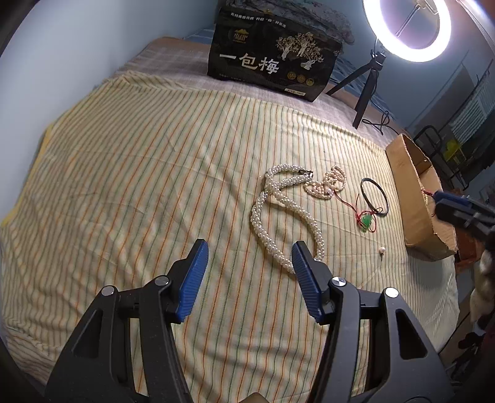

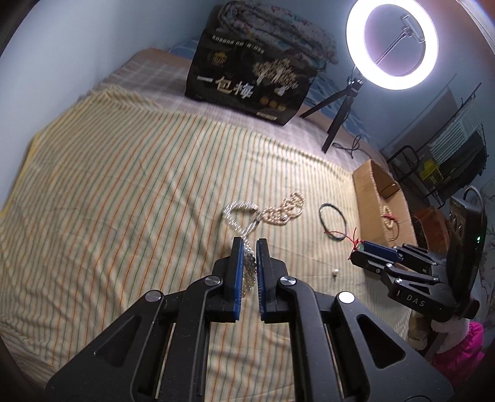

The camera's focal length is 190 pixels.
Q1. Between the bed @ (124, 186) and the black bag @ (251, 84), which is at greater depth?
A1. The black bag

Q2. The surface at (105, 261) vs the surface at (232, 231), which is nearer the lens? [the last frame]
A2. The surface at (105, 261)

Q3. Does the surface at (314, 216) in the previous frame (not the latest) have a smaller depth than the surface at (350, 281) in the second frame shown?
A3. Yes

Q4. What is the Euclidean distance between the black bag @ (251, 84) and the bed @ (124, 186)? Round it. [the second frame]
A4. 0.29 m

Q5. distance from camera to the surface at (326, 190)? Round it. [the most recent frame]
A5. 0.35 m

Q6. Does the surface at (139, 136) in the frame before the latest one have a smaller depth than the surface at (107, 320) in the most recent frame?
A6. No

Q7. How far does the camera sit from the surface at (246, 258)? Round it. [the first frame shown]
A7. 0.17 m

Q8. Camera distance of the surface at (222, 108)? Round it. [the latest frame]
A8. 0.36 m

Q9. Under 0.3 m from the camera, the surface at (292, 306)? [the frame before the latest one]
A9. Yes

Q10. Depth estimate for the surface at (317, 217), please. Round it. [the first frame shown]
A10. 0.21 m

